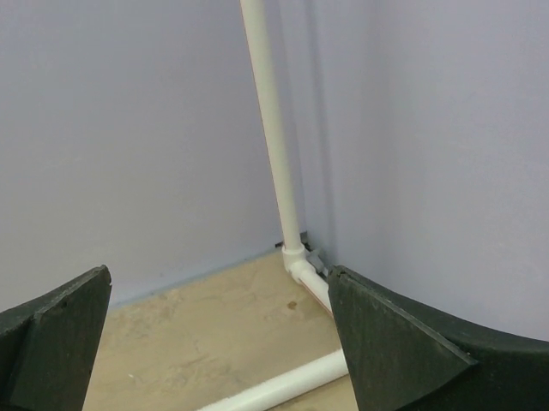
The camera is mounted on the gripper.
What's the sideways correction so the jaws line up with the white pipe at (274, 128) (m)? 0.063 meters to the right
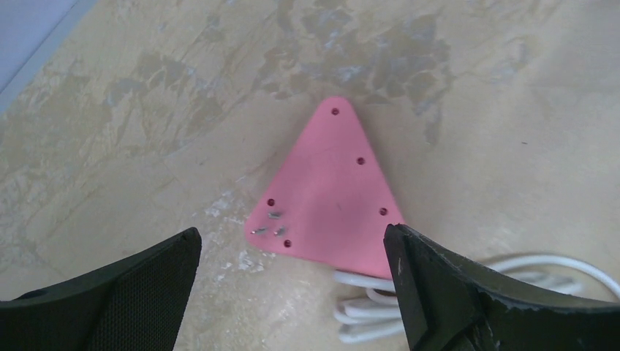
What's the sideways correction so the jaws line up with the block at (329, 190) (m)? 0.019 meters to the right
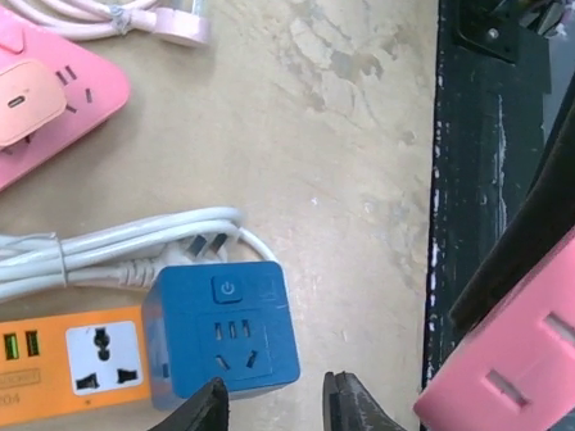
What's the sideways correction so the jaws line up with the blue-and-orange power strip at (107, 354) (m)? 0.097 meters to the left
